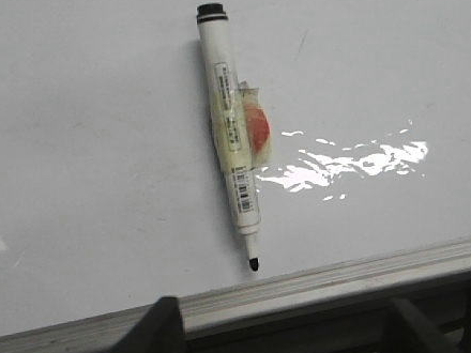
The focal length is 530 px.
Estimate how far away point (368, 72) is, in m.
0.290
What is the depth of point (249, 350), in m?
0.390
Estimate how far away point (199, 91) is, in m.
0.281
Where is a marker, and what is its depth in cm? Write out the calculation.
Pixel: (230, 134)
Endpoints: (207, 4), (254, 270)
Size in the image = sqrt((254 - 207)**2 + (270 - 4)**2) = 270 px
Real size ~ 13.4 cm
Distance = focal length * real size / size in the image = 530 * 13.4 / 270 = 26.3 cm
